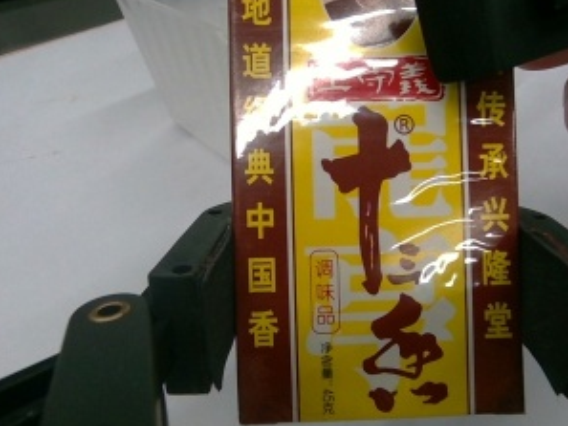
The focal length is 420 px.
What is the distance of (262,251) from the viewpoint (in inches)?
3.56

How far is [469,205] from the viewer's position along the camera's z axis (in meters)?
0.086

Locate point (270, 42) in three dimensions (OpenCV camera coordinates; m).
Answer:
(-0.003, -0.037, 0.090)

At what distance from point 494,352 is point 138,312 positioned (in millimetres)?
72

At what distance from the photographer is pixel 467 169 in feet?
0.282

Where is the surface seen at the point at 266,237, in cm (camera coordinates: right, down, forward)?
(-0.3, 0.5, 9.1)

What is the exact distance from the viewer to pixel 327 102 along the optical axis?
0.090 m

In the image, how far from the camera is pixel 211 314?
0.076 m

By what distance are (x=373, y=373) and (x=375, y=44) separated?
0.235 feet

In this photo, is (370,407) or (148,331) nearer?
(148,331)

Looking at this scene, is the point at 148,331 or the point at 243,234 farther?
the point at 243,234

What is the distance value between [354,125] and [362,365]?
52mm

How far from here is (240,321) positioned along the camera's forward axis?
0.294 feet

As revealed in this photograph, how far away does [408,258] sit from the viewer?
0.087 m

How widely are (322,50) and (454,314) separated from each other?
0.210 ft

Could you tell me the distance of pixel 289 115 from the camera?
9.0 cm

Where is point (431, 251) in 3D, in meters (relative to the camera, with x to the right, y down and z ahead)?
(0.032, 0.008, 0.087)

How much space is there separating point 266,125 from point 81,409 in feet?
0.199

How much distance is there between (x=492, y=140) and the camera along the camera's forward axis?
0.280 feet

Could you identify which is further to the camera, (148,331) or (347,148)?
(347,148)
